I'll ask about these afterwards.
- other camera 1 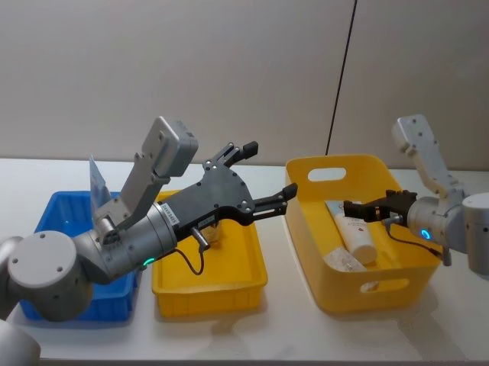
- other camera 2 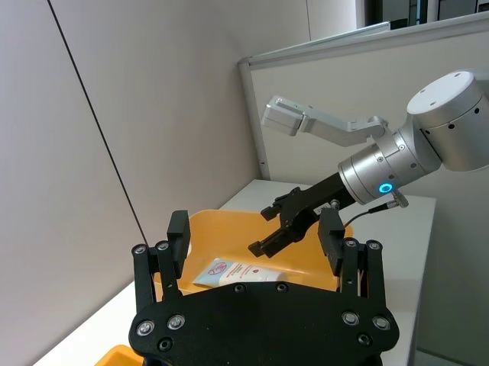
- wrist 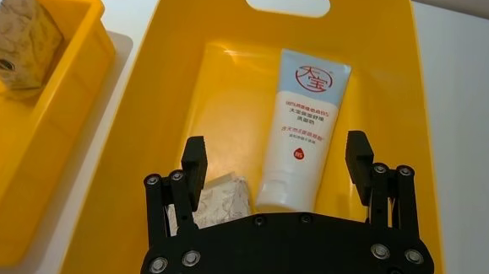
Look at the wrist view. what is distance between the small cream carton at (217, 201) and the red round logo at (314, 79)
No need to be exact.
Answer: Around 15 cm.
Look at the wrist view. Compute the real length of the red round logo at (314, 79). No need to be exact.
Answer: Around 4 cm.
